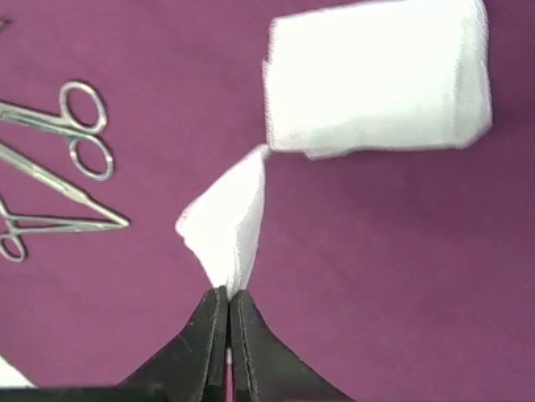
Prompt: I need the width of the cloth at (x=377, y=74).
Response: about 4.9 centimetres

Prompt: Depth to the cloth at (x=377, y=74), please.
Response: about 17.4 centimetres

